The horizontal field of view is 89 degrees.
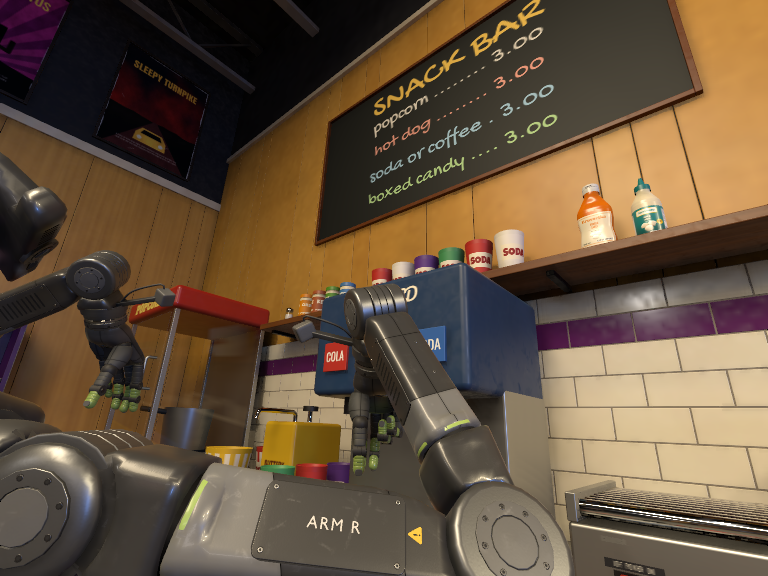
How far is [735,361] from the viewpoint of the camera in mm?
806

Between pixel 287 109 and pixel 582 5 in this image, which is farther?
pixel 287 109

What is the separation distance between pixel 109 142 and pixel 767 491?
325.4 centimetres

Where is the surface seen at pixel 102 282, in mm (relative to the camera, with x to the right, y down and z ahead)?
(-438, -9, 603)

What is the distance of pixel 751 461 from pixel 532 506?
757 millimetres

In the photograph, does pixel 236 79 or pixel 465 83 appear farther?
pixel 236 79

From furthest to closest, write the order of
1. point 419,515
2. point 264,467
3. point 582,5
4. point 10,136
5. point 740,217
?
point 10,136, point 582,5, point 264,467, point 740,217, point 419,515

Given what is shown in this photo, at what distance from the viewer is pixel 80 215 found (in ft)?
7.400

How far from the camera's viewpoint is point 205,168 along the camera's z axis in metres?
2.929

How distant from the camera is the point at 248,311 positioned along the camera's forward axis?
5.925 feet

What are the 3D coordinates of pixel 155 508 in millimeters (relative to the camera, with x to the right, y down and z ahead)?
(-152, 147, 258)

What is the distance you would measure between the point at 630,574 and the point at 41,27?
3.519 metres

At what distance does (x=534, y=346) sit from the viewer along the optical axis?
0.992 m

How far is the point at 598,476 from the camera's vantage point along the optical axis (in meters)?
0.902

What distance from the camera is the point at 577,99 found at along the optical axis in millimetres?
1234

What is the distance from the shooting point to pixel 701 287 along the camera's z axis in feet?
2.883

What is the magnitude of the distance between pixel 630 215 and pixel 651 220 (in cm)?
16.2

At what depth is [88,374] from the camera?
2.140 m

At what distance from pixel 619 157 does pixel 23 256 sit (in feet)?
4.265

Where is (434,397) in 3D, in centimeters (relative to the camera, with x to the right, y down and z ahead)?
(5.1, 11.2, 39.5)

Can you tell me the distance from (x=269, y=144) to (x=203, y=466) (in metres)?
2.722

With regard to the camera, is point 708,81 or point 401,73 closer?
point 708,81

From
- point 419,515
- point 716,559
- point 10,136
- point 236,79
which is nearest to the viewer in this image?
point 419,515
